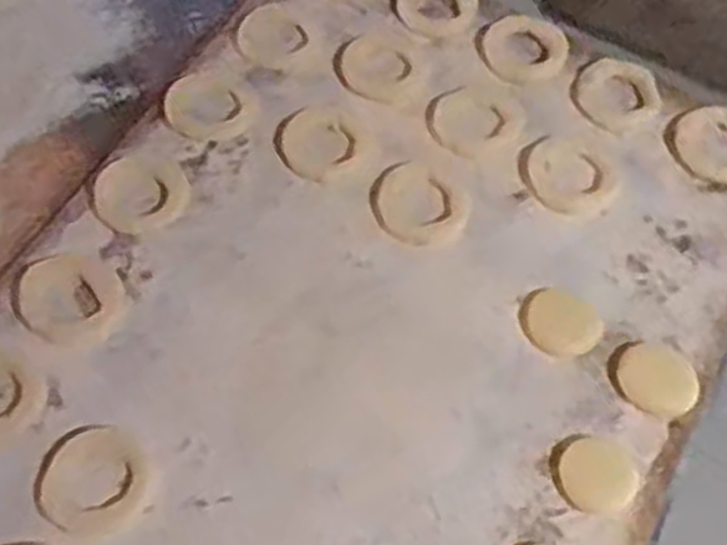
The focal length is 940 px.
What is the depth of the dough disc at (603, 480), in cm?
55.8
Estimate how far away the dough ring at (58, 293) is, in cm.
58.5
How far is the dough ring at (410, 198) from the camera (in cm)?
63.5
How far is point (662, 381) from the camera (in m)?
0.588
